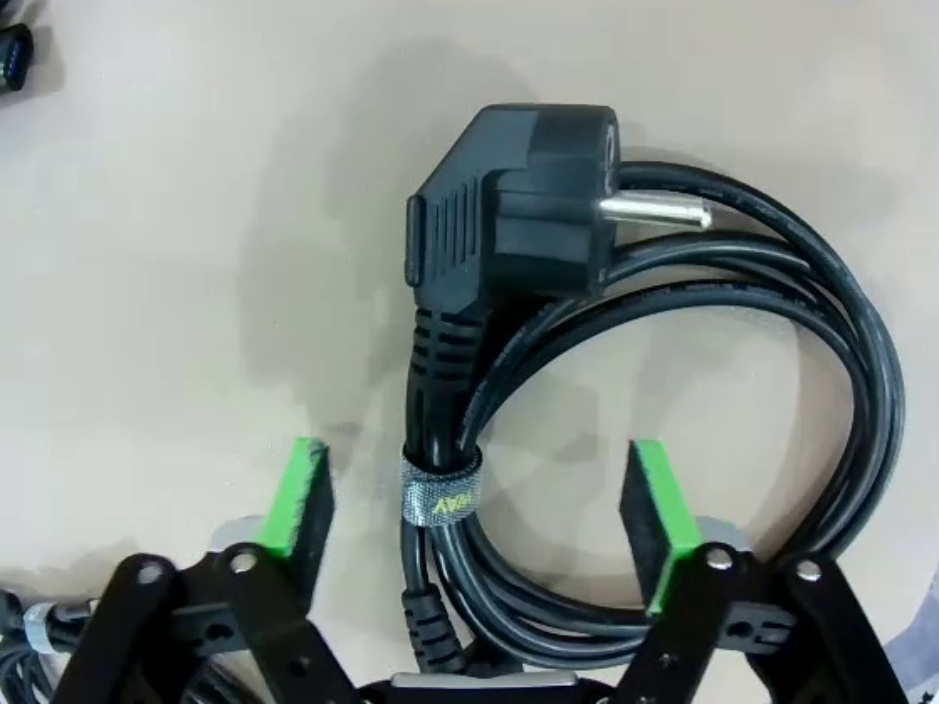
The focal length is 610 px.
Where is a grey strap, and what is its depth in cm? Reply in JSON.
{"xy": [440, 489], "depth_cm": 13.7}
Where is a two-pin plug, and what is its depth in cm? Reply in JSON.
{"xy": [521, 225], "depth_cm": 10.8}
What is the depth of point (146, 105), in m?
0.12
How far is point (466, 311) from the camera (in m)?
0.12
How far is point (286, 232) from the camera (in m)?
0.13
